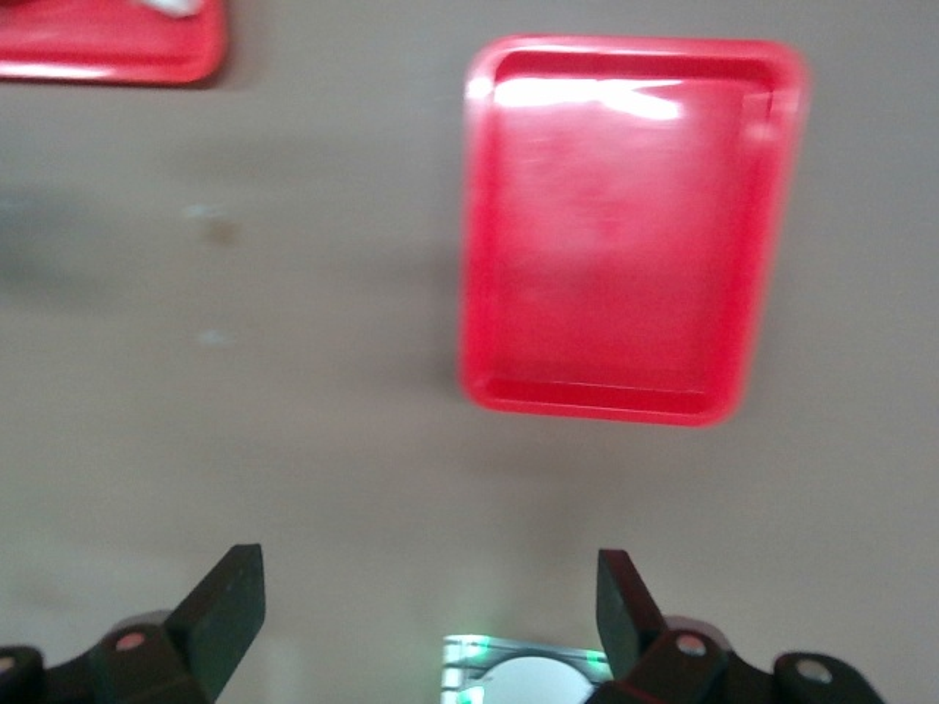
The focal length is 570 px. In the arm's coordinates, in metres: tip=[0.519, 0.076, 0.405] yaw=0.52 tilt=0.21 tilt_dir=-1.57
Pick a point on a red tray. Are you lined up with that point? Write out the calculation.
Red tray: at (631, 160)
Where the gripper would land: (500, 292)
Gap right in the image ≈ 0.116 m
Gap up in the image ≈ 0.119 m
Image right, in the arm's axes = (cos(yaw), sin(yaw)) = (cos(0.52), sin(0.52)) = (0.868, 0.497)
Image up, in the arm's axes = (-sin(yaw), cos(yaw)) = (-0.497, 0.868)
Move = gap right × image right + gap up × image up = 0.116 × (0.868, 0.497) + 0.119 × (-0.497, 0.868) = (0.042, 0.161) m
Goal = tip + move = (0.519, 0.076) + (0.042, 0.161) = (0.561, 0.237) m
Distance to move = √(0.042² + 0.161²) = 0.166 m
Lined up (within 0.02 m)? 0.166 ≥ 0.02, so no
